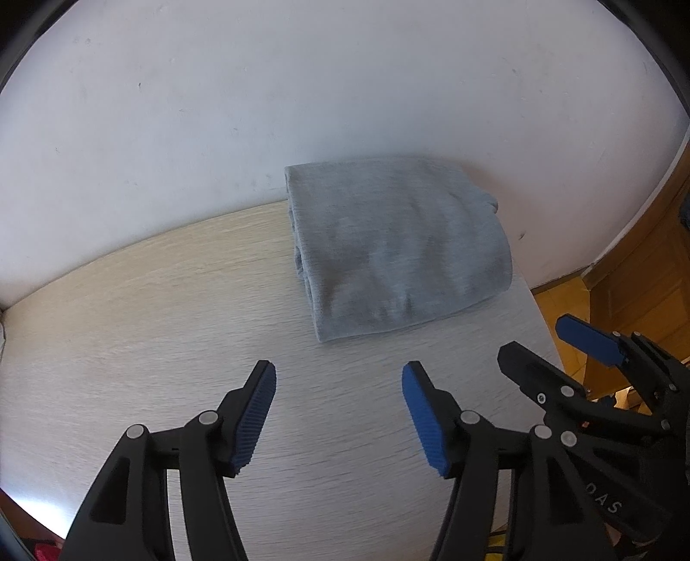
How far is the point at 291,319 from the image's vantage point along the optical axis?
0.230m

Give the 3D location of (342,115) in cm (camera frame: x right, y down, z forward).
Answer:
(0.1, -20.7, 26.3)

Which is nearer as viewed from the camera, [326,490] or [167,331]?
[326,490]

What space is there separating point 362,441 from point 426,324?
0.114 metres

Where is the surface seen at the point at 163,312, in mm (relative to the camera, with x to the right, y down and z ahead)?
(-186, 21, 231)

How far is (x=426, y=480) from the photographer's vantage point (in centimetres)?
16.1

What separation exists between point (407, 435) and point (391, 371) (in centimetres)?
5.4

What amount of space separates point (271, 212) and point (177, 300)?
147 millimetres

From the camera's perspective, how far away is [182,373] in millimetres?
204

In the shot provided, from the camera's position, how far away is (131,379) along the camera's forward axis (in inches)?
7.66

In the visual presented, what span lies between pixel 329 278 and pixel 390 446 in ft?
0.480

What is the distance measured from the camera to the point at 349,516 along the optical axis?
149 mm

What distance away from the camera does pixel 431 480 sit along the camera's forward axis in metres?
0.160

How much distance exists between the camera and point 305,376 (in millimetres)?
205

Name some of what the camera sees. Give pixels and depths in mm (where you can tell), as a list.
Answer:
- pale wood-grain table (151, 311): 231 mm
- folded grey garment (397, 250)

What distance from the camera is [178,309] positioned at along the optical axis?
0.234m

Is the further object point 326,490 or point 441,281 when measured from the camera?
point 441,281
